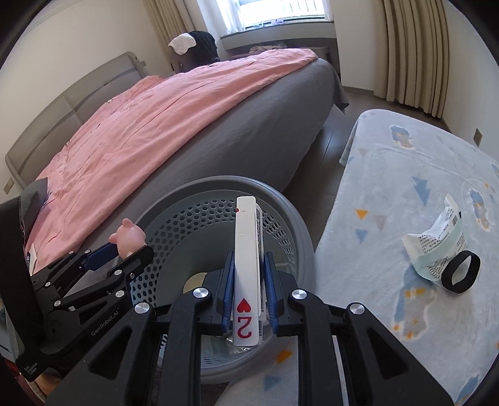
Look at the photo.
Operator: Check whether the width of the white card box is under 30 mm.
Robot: yes
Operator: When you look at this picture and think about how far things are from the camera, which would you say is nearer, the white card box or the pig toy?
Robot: Going with the white card box.
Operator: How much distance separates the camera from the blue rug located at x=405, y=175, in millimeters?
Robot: Estimated at 214 mm.
